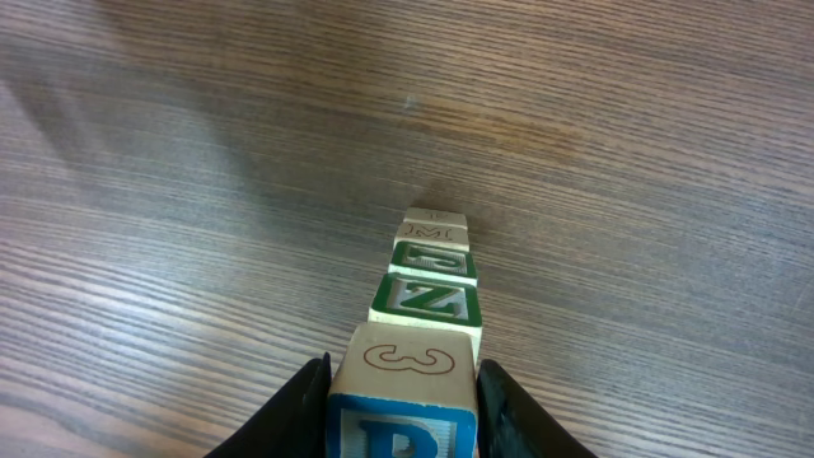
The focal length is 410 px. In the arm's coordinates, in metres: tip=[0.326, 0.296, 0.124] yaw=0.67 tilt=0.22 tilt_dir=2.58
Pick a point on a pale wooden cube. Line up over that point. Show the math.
Pale wooden cube: pixel (402, 396)
Going straight down, the gripper lands at: (402, 379)
Error right in the image ~ 0.001 m
Error up in the image ~ 0.004 m
Image right, in the arm's axes = (cos(yaw), sin(yaw)) = (cos(0.67), sin(0.67)) = (0.784, 0.621)
Image up, in the arm's axes = (-sin(yaw), cos(yaw)) = (-0.621, 0.784)
Move = error right * image right + error up * image up = 0.001 * (0.784, 0.621) + 0.004 * (-0.621, 0.784) = (-0.002, 0.004) m
New position = tip + move = (0.326, 0.296) + (-0.002, 0.004) = (0.324, 0.300) m
Length of the move = sqrt((-0.002)**2 + 0.004**2) = 0.004 m
Already lined up (within 0.02 m)? 0.004 < 0.02, so yes
